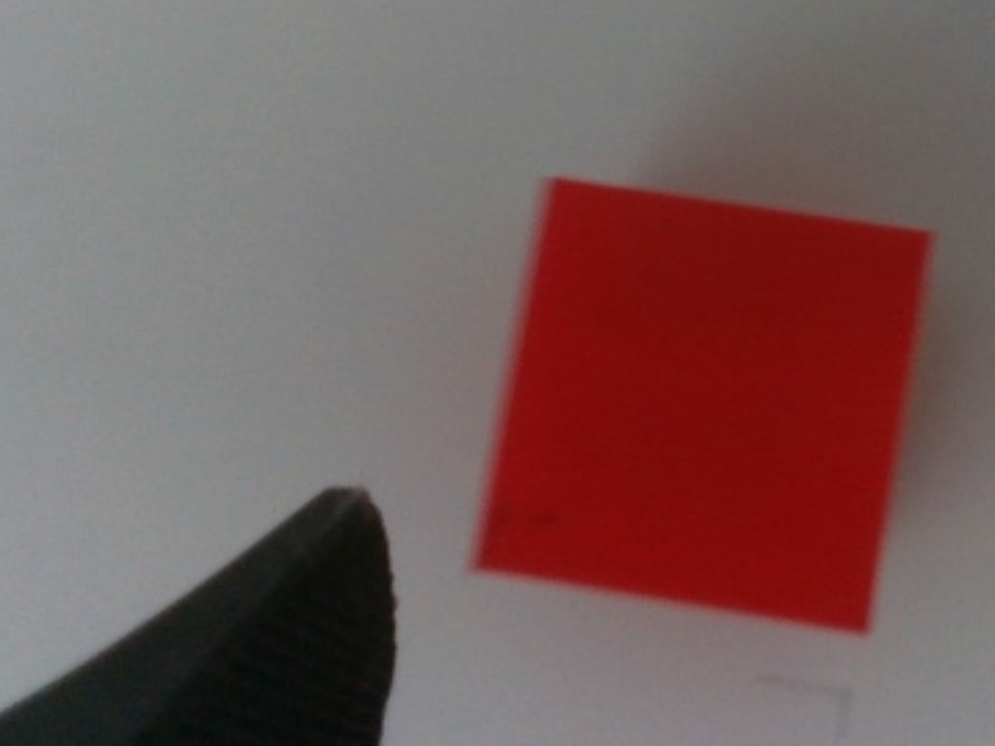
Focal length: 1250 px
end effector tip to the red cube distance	4.4 cm
